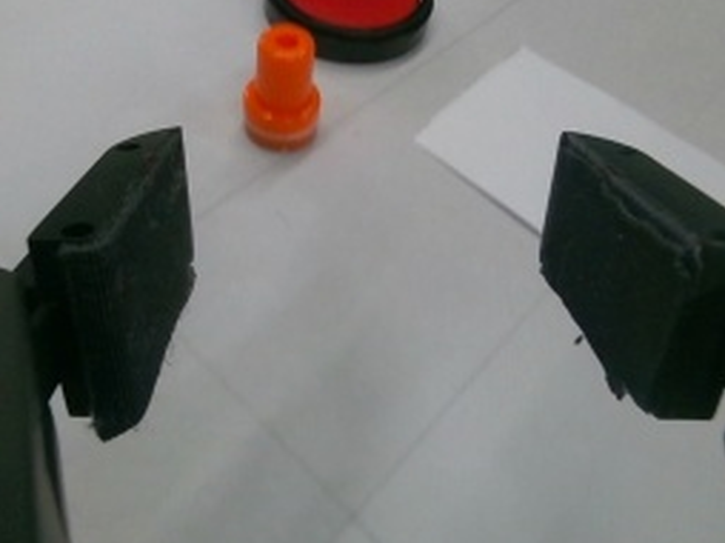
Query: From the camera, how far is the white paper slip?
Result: 231 mm
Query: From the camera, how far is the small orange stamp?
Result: 192 mm
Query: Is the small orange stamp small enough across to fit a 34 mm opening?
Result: yes
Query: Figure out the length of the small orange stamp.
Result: 39 mm
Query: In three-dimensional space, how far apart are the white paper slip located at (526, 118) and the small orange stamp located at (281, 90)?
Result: 97 mm
